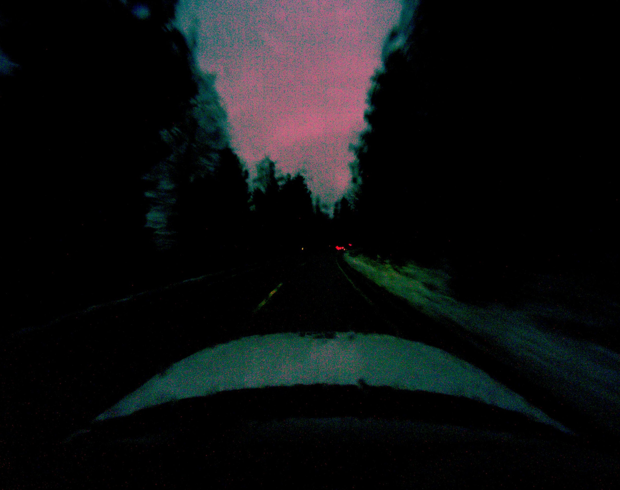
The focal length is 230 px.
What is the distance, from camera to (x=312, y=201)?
78402 millimetres

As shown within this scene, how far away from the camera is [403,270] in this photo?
11.5 meters

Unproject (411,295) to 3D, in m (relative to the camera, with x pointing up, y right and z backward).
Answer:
(-1.50, 2.84, -6.76)

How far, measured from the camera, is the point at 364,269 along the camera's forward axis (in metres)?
14.2

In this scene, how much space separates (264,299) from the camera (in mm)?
6451

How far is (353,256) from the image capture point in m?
28.0

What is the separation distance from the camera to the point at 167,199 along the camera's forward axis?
15936mm

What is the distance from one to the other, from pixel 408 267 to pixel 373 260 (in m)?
5.93

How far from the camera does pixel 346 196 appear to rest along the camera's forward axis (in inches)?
1486

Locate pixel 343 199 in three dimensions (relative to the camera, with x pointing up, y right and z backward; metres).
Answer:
(7.18, 4.83, -38.66)

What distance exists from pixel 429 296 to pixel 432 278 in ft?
7.94

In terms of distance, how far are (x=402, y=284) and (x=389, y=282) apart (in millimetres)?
712

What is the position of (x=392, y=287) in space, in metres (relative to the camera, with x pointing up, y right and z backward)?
(-1.43, 2.57, -7.59)

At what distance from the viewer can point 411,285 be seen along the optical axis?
8771 mm

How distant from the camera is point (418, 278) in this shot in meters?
9.48
